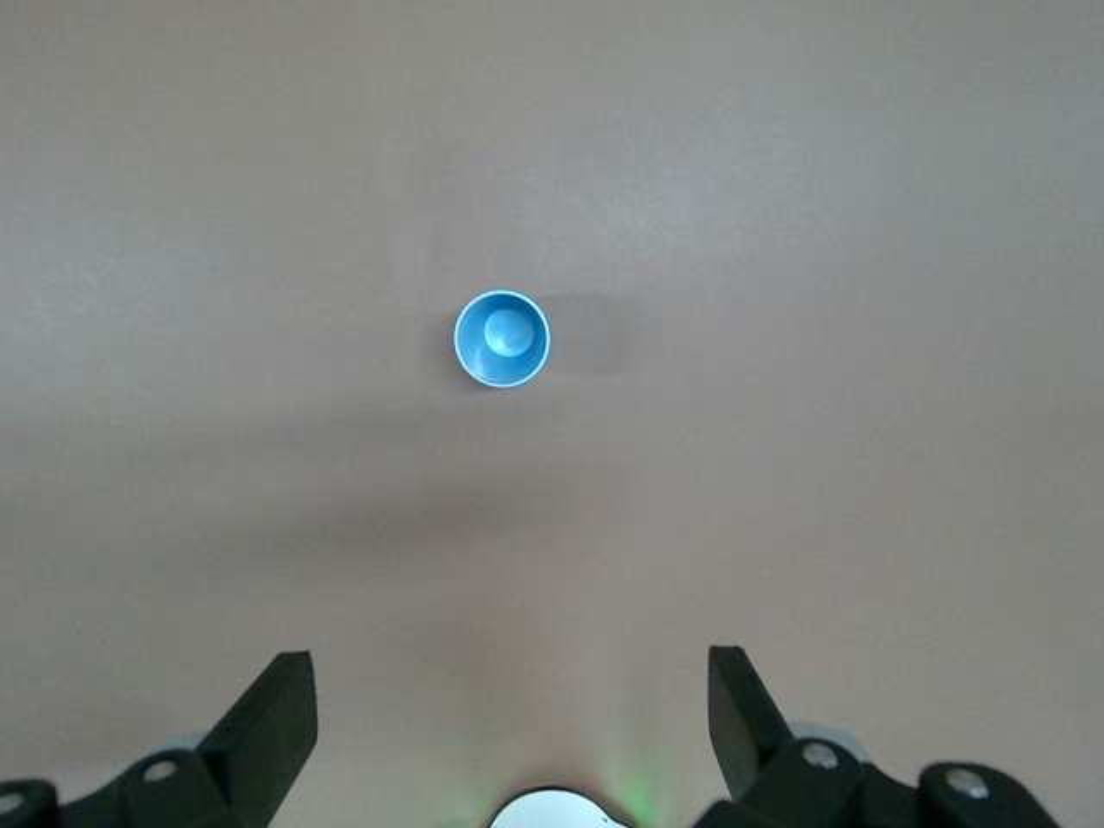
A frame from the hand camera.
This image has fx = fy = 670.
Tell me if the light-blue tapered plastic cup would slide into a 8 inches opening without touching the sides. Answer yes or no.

Yes.

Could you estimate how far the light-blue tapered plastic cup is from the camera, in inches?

24.8 inches.

